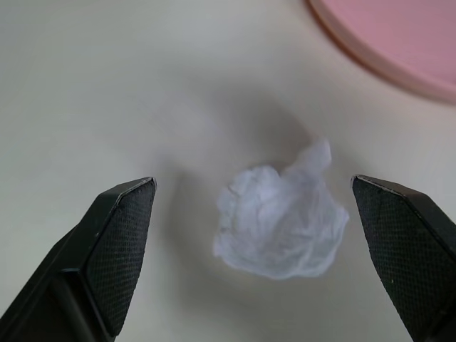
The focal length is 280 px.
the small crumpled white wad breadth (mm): 52
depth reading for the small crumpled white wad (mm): 108
